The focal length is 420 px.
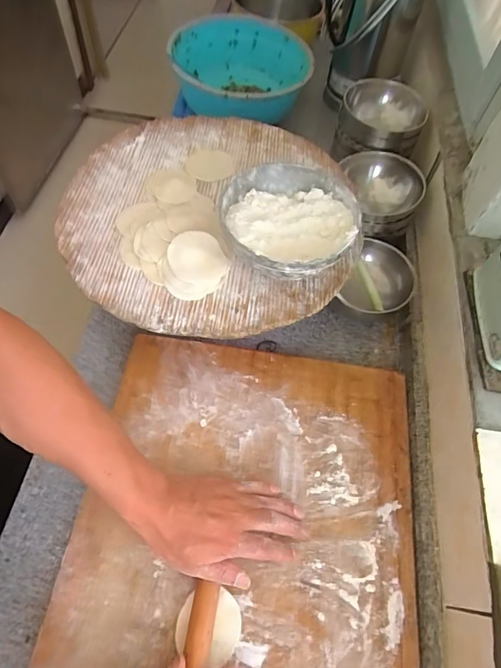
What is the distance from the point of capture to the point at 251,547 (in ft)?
1.449

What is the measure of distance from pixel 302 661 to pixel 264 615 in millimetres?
55

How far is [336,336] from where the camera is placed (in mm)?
654

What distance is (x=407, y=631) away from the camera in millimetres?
449

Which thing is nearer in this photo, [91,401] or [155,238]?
[91,401]

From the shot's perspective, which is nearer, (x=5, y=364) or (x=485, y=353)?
(x=5, y=364)

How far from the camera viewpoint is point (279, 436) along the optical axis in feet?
1.790

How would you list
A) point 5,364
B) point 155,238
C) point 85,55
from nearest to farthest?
point 5,364, point 155,238, point 85,55

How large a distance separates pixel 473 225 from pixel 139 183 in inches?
18.76

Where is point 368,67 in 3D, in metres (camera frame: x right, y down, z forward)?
(0.233, -0.527, 0.829)

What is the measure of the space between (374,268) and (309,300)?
0.198m

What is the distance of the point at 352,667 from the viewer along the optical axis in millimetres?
432

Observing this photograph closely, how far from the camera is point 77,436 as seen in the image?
39.1 centimetres

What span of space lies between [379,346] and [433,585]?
31.6 cm

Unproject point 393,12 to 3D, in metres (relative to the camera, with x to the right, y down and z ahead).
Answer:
(0.236, -0.531, 0.693)

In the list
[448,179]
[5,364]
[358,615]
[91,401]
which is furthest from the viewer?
[448,179]

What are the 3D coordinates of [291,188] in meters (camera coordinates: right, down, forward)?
(0.057, -0.199, 0.572)

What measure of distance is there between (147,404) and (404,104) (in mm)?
629

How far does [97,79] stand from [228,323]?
227.0 centimetres

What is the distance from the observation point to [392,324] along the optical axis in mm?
678

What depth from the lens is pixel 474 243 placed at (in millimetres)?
558

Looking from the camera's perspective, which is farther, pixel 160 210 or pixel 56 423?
pixel 160 210

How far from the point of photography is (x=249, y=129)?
0.695 metres
